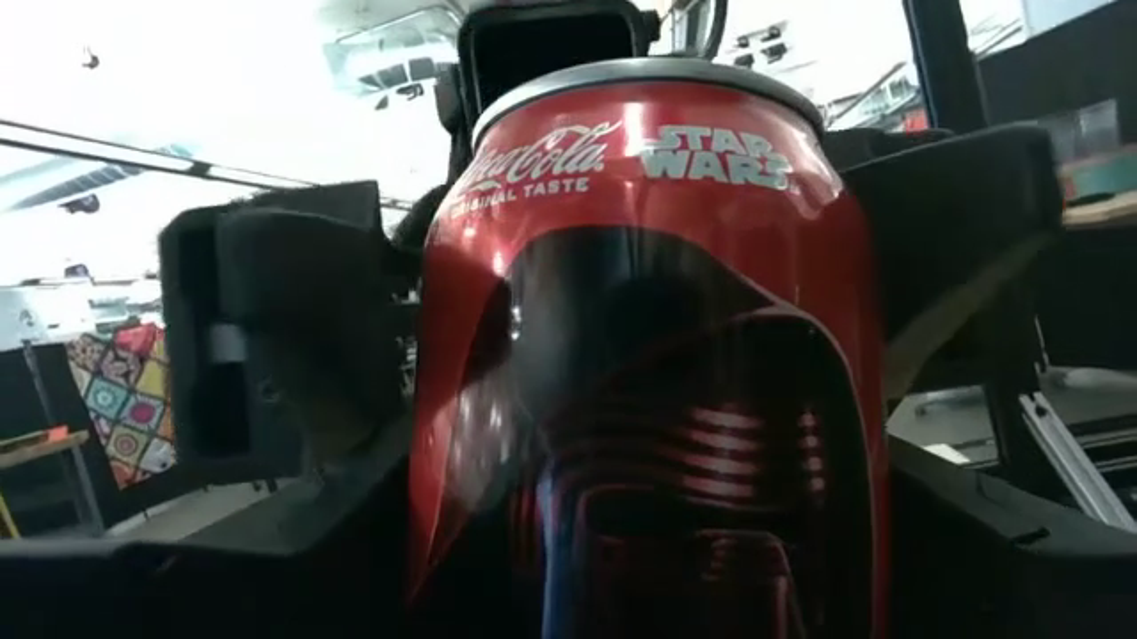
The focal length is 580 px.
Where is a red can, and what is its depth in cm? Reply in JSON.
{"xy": [649, 462], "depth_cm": 6.1}
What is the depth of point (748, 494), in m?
0.061
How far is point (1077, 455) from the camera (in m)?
0.501
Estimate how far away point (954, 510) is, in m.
0.066
